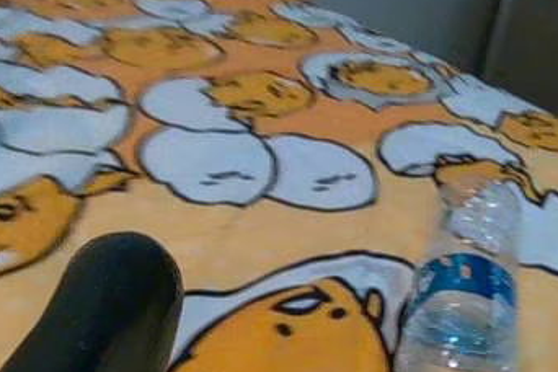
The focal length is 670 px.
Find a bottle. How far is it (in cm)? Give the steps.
Location: (454, 356)
Endpoints: (404, 322), (514, 326)
Size in pixels = sqrt((514 - 404)^2 + (326 - 322)^2) = 110 px
True size: about 5.8 cm
Depth = focal length * true size / size in pixels = 670 * 5.8 / 110 = 35.3 cm
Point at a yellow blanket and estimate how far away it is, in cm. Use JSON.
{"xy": [20, 101], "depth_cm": 59.2}
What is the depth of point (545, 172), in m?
0.60
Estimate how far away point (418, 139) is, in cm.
62.5
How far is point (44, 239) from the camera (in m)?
0.41
